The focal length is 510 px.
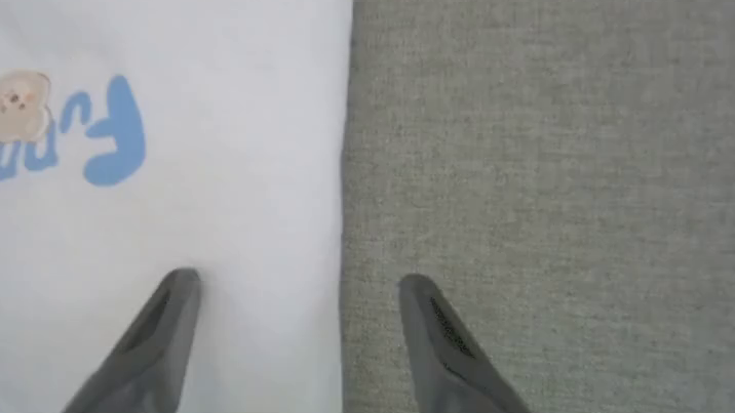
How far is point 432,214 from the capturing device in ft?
0.46

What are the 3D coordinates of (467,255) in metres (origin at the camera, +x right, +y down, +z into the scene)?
(0.025, 0.013, 0.137)

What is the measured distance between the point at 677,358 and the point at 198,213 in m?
0.12

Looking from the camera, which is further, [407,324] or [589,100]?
[589,100]

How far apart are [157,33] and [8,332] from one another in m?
0.08

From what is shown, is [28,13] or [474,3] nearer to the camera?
[28,13]

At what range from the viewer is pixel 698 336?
12.8 centimetres

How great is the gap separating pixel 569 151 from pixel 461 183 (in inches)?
1.07

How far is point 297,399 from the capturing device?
4.19 inches

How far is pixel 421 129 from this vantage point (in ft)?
0.47

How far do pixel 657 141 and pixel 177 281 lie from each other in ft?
0.39

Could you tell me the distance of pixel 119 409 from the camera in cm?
6.6

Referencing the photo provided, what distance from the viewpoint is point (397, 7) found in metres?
0.15

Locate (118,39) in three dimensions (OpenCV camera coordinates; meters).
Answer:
(-0.058, -0.040, 0.113)

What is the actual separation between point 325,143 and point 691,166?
0.09m

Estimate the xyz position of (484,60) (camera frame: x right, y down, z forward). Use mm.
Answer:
(31, -39, 145)

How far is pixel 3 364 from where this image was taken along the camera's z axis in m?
0.11

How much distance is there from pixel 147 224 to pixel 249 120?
34 mm

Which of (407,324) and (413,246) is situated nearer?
(407,324)

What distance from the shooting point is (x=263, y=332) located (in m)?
0.11

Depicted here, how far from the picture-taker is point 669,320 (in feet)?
0.42
